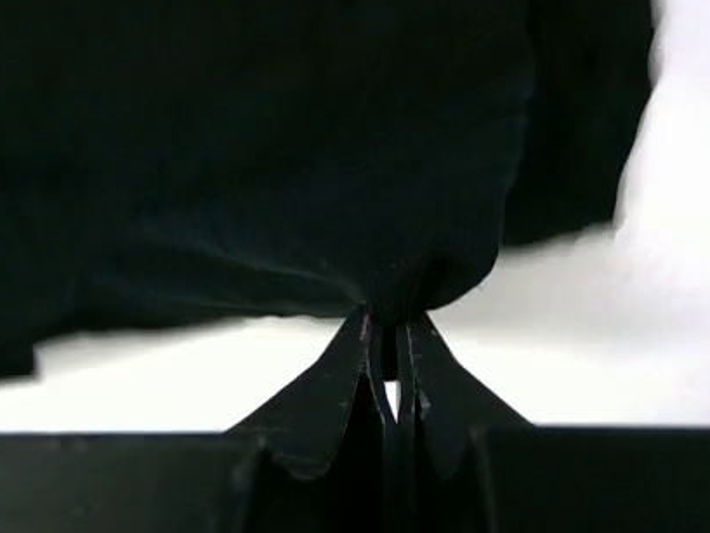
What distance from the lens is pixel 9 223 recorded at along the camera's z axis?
34.5cm

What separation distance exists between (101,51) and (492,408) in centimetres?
28.2

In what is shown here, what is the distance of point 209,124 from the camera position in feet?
0.995

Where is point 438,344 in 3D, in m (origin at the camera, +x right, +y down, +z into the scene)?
(0.014, 0.013, 0.116)

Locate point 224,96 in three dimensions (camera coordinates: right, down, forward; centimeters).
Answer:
(-5.7, -7.5, 30.0)

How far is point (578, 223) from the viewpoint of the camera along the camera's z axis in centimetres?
30.1

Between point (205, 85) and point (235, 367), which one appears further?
point (235, 367)

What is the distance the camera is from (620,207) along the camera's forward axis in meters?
0.299

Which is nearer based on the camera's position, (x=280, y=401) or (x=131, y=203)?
(x=280, y=401)

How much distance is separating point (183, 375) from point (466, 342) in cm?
14.0

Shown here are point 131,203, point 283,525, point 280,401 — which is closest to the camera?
point 283,525

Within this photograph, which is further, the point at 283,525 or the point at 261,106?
the point at 261,106

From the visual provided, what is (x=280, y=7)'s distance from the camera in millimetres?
291

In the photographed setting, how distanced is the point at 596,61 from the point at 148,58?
7.91 inches

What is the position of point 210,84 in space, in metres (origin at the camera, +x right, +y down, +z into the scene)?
(-0.063, -0.081, 0.301)

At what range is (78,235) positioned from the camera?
336 millimetres

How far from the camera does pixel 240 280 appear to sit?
31.7 centimetres

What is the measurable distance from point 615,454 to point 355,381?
6.7 cm

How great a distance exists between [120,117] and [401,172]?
133 millimetres

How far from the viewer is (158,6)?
300mm

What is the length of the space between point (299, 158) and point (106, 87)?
0.098 meters

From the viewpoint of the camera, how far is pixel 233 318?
341 millimetres

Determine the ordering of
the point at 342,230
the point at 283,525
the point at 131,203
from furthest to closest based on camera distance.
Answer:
the point at 131,203
the point at 342,230
the point at 283,525
